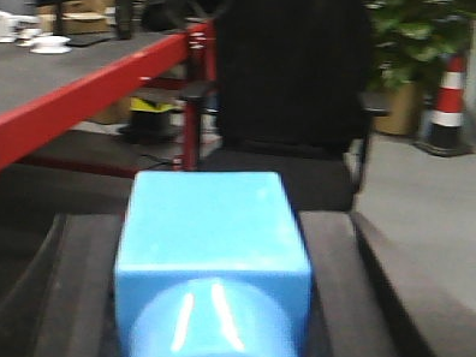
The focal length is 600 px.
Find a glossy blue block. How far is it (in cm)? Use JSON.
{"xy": [213, 268], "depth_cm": 8.8}
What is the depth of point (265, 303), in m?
0.087
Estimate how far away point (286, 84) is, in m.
2.013
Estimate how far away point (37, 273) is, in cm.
9.5
